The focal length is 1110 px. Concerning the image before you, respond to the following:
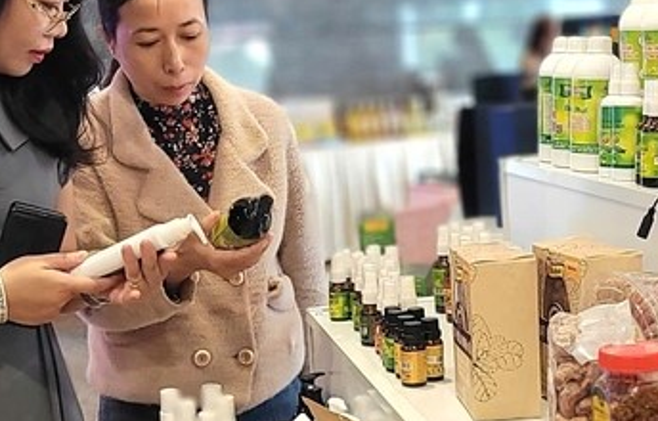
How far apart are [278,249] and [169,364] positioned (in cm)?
36

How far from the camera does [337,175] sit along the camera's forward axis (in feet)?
17.8

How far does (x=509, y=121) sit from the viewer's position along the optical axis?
4030mm

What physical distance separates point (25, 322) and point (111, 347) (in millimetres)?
453

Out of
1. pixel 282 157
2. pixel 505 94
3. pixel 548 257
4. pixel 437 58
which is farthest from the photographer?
pixel 437 58

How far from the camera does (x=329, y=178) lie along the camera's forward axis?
17.7 ft

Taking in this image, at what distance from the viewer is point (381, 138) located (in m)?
6.51

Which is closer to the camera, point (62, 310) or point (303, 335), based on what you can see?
point (62, 310)

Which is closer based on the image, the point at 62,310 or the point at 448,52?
the point at 62,310

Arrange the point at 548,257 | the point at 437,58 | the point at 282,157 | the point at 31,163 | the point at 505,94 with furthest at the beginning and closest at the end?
the point at 437,58, the point at 505,94, the point at 282,157, the point at 31,163, the point at 548,257

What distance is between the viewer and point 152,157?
1.85m

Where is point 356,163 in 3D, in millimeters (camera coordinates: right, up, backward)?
(138, 232, -5490)

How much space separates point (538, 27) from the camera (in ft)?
20.4

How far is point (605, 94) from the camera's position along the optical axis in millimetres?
1428

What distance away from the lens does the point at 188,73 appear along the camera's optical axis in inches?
72.5

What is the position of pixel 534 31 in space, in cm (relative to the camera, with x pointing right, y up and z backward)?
(117, 102, -626)

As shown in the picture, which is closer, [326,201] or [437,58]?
[326,201]

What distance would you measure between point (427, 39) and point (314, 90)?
2.68ft

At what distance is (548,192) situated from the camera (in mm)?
1574

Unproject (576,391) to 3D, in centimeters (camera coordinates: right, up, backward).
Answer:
(23, -17, -102)

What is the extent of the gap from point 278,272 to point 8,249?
0.71m

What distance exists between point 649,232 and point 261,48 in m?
5.49

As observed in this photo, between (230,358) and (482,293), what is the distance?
0.77 metres
